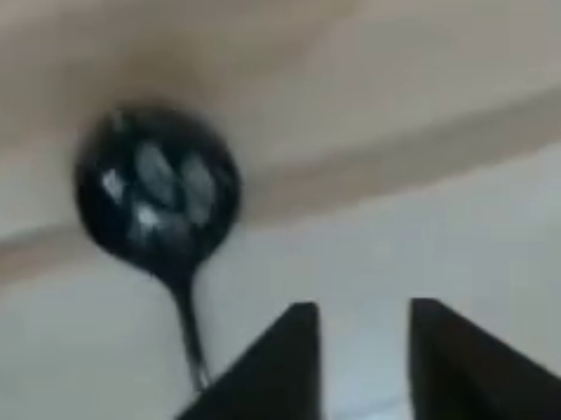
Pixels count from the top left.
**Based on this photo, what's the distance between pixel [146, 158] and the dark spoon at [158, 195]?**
1.0 centimeters

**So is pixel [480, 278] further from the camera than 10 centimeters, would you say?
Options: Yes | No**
Yes

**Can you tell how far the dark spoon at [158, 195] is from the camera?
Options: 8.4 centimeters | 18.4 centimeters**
18.4 centimeters

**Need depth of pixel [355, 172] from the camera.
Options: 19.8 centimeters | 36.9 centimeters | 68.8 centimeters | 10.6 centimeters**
19.8 centimeters

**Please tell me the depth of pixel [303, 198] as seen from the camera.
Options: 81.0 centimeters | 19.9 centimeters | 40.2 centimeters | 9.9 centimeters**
19.9 centimeters

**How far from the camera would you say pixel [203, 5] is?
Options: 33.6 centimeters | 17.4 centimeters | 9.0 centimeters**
17.4 centimeters

